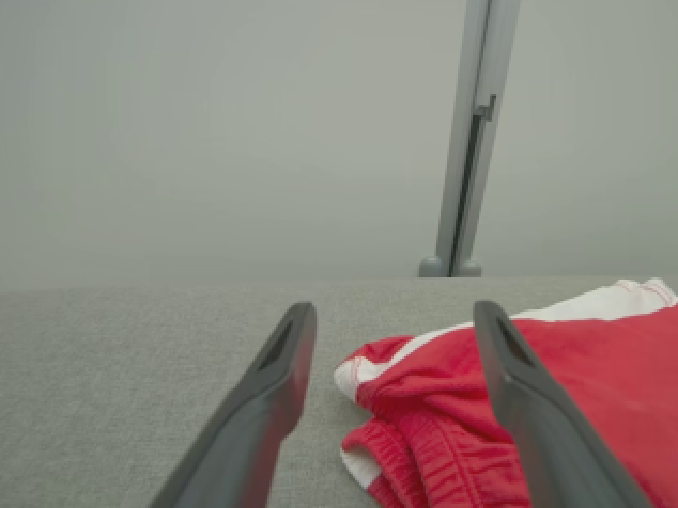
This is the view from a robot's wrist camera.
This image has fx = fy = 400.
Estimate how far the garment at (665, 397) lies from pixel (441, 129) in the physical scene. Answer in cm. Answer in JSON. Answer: {"value_cm": 49.6}
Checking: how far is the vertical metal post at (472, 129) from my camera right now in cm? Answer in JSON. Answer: {"value_cm": 60.5}
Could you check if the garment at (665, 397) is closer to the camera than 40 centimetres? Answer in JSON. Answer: {"value": true}
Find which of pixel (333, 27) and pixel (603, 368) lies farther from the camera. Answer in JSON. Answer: {"value": "pixel (333, 27)"}
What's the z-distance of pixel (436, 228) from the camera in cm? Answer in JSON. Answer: {"value_cm": 67.4}
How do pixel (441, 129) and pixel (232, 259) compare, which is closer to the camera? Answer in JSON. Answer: {"value": "pixel (441, 129)"}
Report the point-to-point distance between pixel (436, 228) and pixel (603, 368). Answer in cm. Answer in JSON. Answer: {"value_cm": 48.1}
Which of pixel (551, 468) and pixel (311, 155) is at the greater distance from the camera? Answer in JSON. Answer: {"value": "pixel (311, 155)"}
